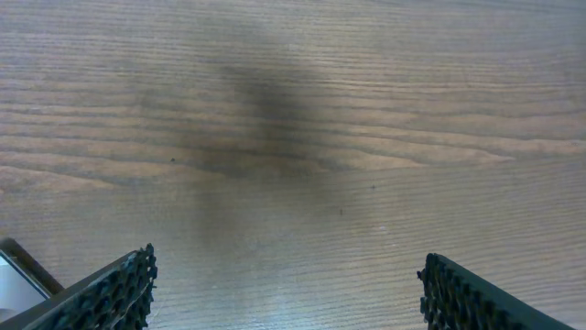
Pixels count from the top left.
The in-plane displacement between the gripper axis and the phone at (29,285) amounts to 174 mm left and 84 mm down.
